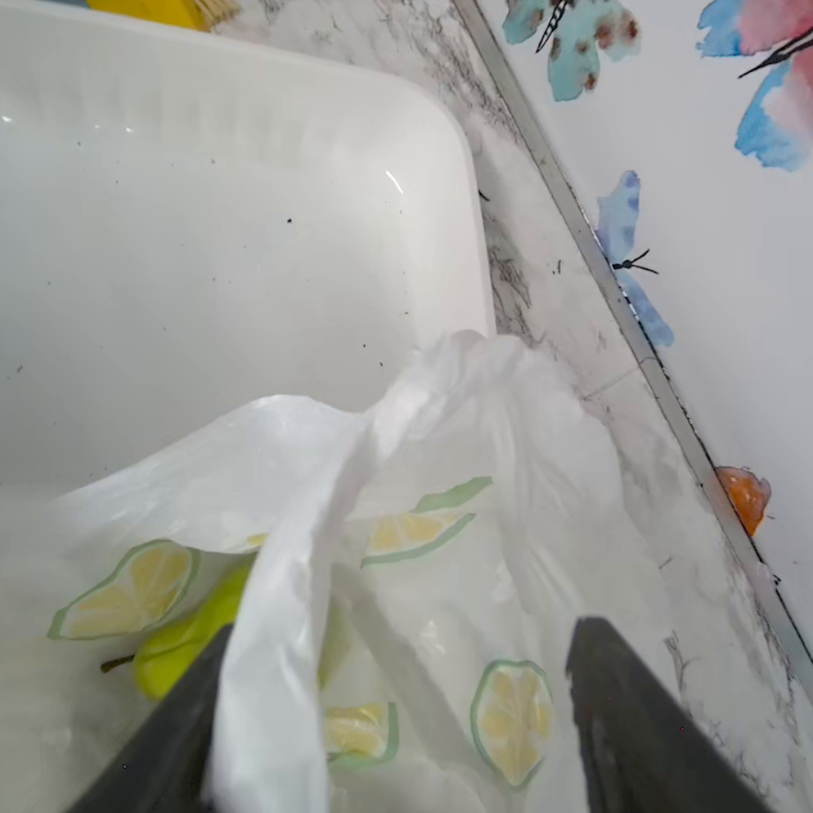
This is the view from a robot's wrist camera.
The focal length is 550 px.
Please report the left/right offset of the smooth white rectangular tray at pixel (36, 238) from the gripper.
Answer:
left: 21.0 cm
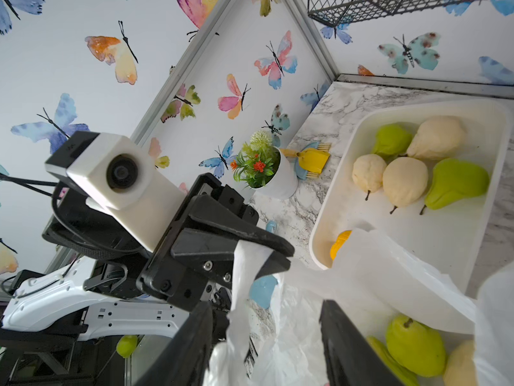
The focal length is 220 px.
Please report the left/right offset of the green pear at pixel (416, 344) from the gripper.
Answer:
right: 20.0 cm
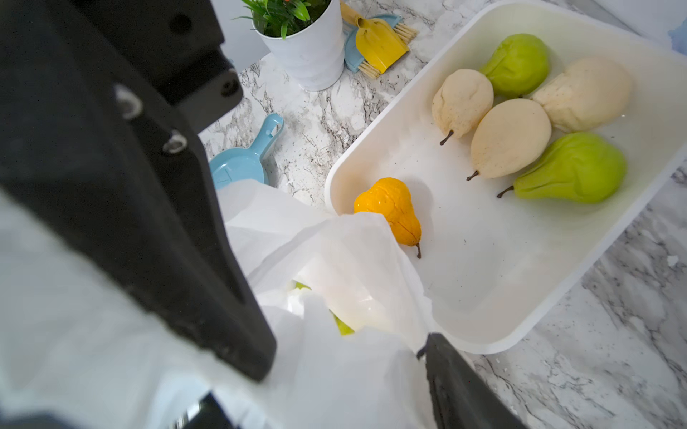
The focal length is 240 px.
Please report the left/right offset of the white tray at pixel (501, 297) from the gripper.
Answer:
right: 17.8 cm
